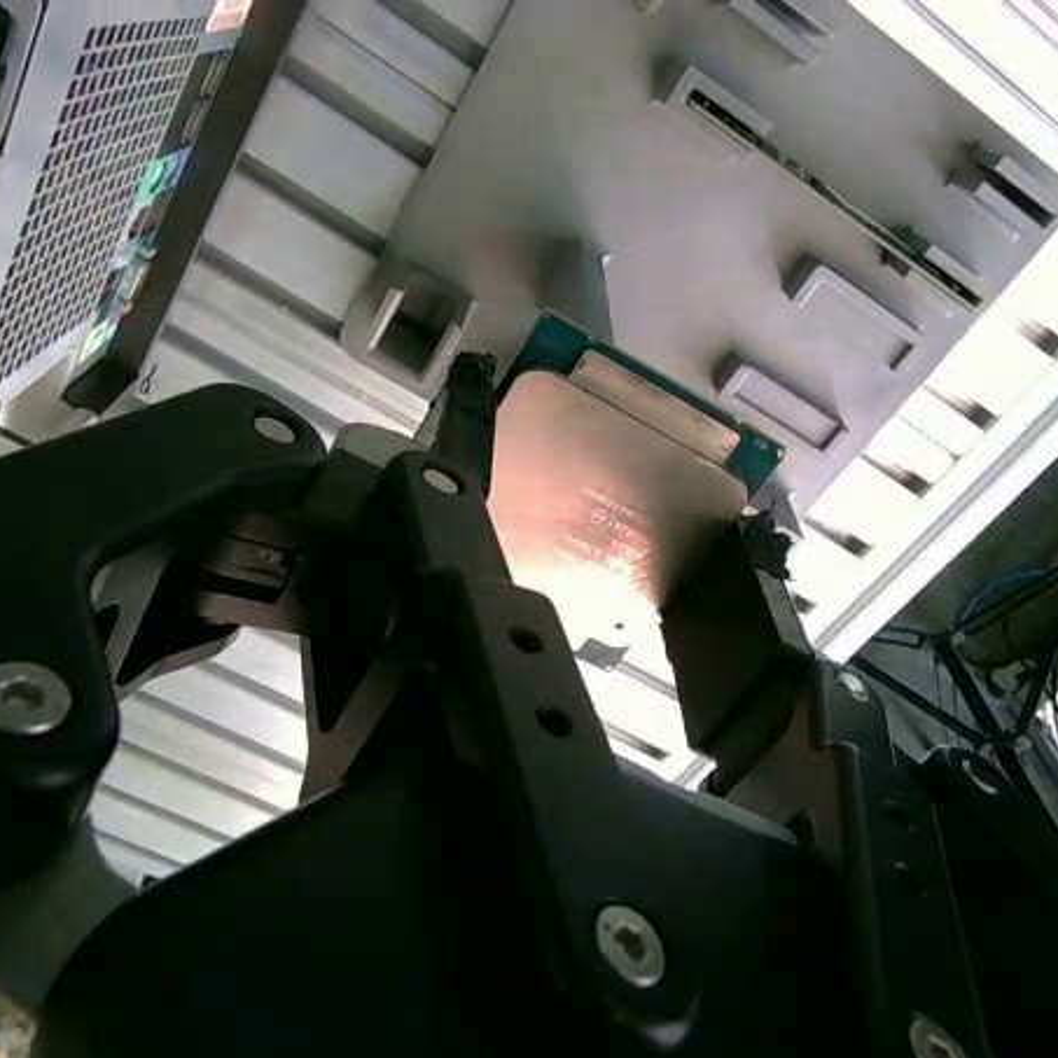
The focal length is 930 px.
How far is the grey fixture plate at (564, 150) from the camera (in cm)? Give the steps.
Physical size ≈ 21.6 cm
Edge pixels: (477, 78), (957, 339)
Size in the image = √((957 - 477)² + (339 - 78)²) = 546 px
Distance from the camera = focal length × physical size / size in the image = 930 × 21.6 / 546 = 36.8 cm
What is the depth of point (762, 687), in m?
0.128
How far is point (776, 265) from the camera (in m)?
0.365
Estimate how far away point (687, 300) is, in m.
0.373
